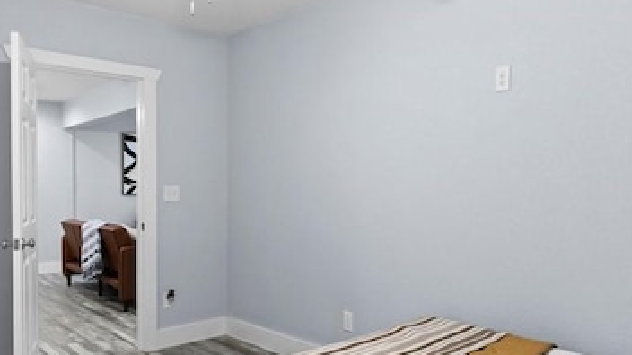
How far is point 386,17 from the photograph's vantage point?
10.3ft

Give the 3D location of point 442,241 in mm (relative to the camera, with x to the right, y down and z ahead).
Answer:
(679, 340, 2860)

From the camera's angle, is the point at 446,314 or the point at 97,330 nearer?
the point at 446,314

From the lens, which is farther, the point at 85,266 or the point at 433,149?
the point at 85,266

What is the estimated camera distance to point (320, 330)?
360cm

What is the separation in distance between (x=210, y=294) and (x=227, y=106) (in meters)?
1.52

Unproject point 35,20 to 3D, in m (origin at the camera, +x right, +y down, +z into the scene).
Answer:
(-1.80, -1.01, 3.54)

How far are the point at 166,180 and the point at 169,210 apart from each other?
23cm

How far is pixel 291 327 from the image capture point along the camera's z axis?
3816 mm

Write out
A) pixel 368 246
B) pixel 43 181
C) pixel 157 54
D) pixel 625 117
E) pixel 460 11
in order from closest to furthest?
pixel 625 117 → pixel 460 11 → pixel 368 246 → pixel 157 54 → pixel 43 181

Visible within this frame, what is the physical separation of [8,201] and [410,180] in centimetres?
249

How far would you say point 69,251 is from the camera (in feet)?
21.6

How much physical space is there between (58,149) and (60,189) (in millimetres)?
574

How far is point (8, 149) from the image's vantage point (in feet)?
11.4

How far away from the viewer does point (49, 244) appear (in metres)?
7.77

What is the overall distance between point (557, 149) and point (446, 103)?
2.16 ft

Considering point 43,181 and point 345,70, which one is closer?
point 345,70

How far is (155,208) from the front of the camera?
4041 mm

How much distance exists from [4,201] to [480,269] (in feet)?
9.44

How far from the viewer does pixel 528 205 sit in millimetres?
2483

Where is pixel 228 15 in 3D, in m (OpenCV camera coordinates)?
(-0.61, -1.16, 3.87)

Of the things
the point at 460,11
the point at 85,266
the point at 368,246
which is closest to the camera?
the point at 460,11

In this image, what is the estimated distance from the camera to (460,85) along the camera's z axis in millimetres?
2761
